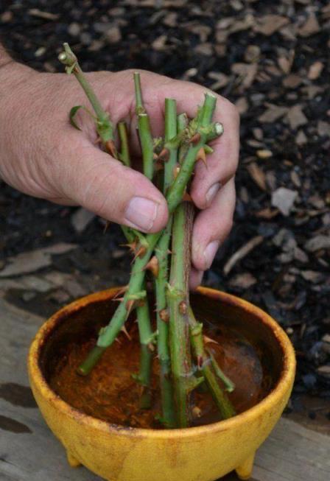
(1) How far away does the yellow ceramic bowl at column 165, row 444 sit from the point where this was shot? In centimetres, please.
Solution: The depth is 62.7 centimetres.
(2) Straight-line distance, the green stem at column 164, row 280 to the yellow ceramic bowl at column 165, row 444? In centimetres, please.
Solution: Estimated: 9.5 centimetres.
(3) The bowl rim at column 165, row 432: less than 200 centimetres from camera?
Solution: yes
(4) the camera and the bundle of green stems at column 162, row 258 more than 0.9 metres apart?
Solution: no
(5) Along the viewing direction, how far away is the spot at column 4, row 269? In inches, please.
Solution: Somewhere near 36.4 inches.
